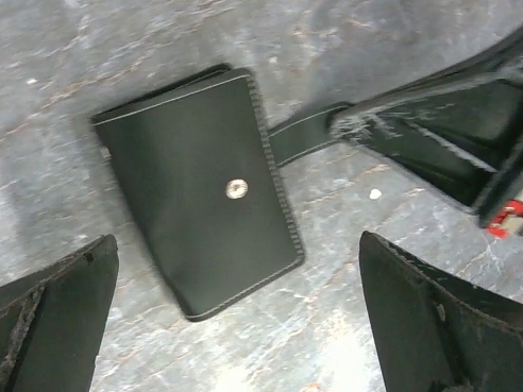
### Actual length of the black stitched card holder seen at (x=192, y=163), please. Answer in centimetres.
10.5 cm

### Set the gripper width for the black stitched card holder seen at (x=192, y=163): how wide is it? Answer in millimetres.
72 mm

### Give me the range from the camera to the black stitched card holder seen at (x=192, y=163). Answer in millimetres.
186 mm

